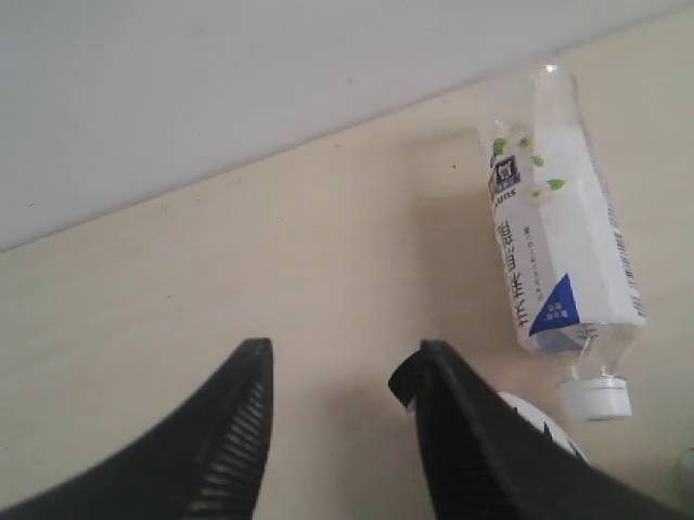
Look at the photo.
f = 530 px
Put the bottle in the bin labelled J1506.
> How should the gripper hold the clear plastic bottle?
Grip it gently around the middle so the thin plastic doesn't get crushed.
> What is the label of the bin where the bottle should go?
J1506
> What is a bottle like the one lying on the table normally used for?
Holding liquid
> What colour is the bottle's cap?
White
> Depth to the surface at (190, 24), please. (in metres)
~0.309 metres
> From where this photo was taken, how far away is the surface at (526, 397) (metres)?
~0.300 metres
